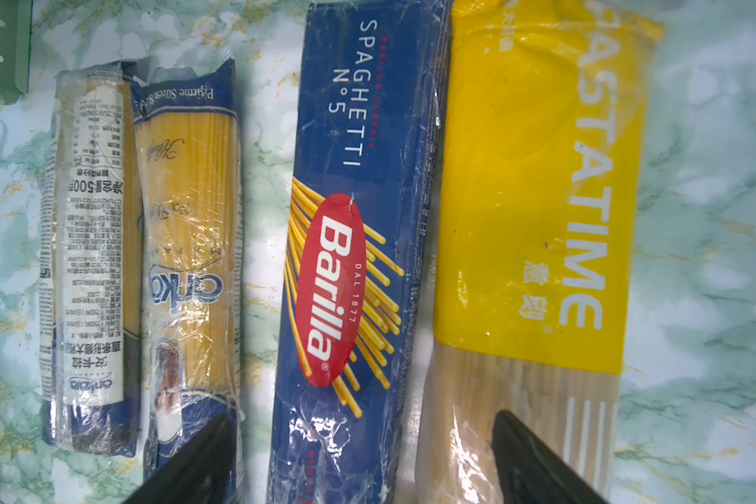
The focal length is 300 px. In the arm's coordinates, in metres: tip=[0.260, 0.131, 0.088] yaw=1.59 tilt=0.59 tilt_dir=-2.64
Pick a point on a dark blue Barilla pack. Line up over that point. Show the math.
Dark blue Barilla pack: pixel (374, 48)
Spot straight below the gripper: (386, 380)
Offset right in the image ≈ -0.004 m
Offset up in the image ≈ 0.146 m
Image right, in the arm's axes = (cos(yaw), sin(yaw)) = (cos(1.59), sin(1.59)) = (-0.019, 1.000)
Image up, in the arm's axes = (-sin(yaw), cos(yaw)) = (-1.000, -0.019)
Move = offset right × image right + offset up × image up = -0.004 × (-0.019, 1.000) + 0.146 × (-1.000, -0.019) = (-0.146, -0.007) m
New position = tip + move = (0.260, 0.131) + (-0.146, -0.007) = (0.114, 0.124) m
Distance to move = √((-0.146)² + (-0.007)²) = 0.146 m
Already lined up (within 0.02 m)? 0.146 ≥ 0.02, so no
